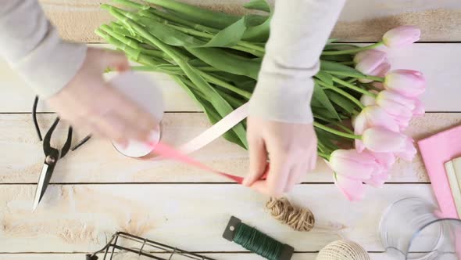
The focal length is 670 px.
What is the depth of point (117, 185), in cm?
103.9
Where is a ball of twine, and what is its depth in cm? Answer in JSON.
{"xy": [291, 214], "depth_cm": 101.8}
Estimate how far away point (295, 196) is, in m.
1.037
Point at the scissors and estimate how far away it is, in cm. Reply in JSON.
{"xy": [51, 154], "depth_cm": 101.5}
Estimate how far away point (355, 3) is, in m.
1.022
